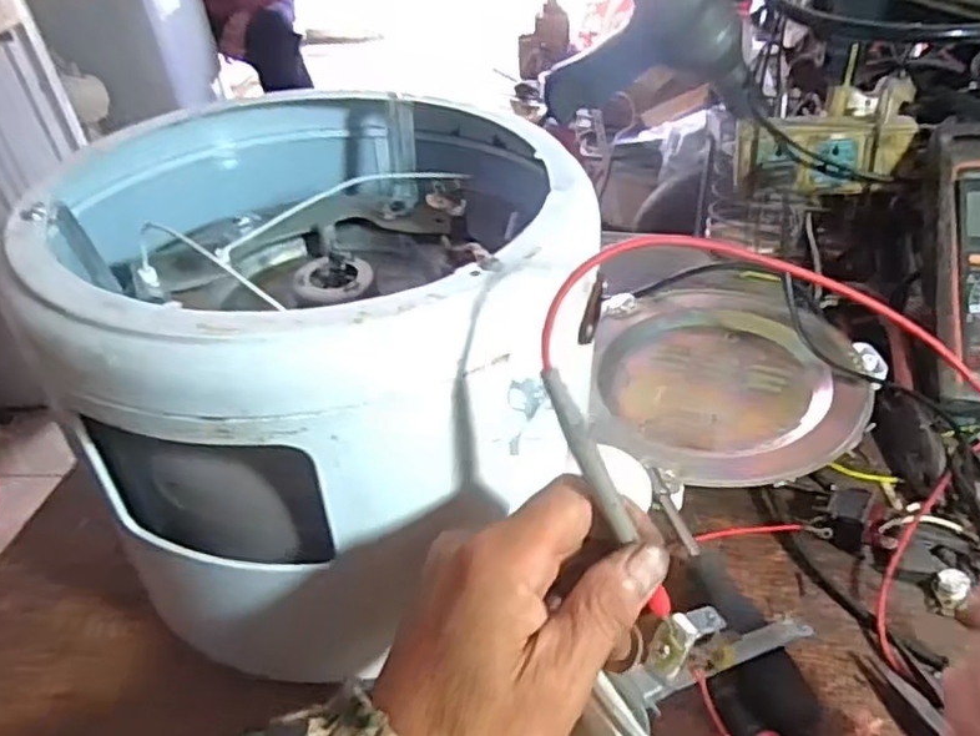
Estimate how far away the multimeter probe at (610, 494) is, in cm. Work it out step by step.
Endpoints: (546, 369), (664, 619)
Physical size ≈ 10.1 cm
Apparent size = √((664 - 546)² + (619 - 369)²) = 276 px
Focal length ≈ 770 px
Distance = focal length · physical size / apparent size = 770 · 10.1 / 276 = 28.2 cm
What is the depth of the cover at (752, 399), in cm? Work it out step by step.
Endpoints: (596, 390), (874, 390)
Physical size ≈ 19.8 cm
Apparent size = 874 - 596 = 278 px
Distance = focal length · physical size / apparent size = 770 · 19.8 / 278 = 54.8 cm
